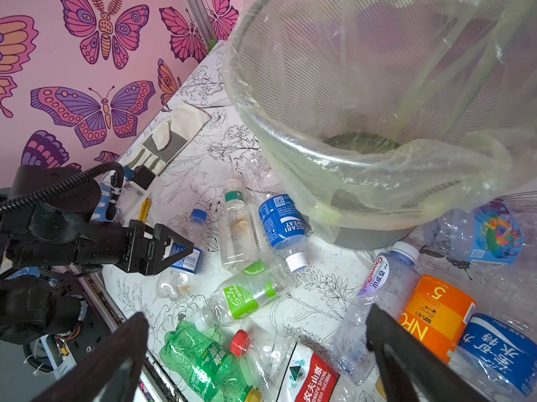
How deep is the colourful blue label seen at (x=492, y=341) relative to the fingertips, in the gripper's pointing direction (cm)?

9.5 centimeters.

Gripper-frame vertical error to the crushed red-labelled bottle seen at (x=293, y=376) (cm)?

It's 25.1 centimeters down.

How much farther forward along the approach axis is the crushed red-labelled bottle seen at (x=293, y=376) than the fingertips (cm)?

Approx. 11.1 centimeters.

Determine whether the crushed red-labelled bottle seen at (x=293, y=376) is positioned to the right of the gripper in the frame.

yep

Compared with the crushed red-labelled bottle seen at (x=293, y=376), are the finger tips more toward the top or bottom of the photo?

The finger tips are closer to the top edge than the crushed red-labelled bottle seen at (x=293, y=376).

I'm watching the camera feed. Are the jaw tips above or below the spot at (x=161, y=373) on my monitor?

The jaw tips appear above the spot at (x=161, y=373) in the photo.

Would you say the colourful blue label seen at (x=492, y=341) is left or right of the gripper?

That's right.

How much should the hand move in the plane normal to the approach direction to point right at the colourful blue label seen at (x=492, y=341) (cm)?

It's 25.5 centimeters right and 15.4 centimeters down in the gripper's frame.

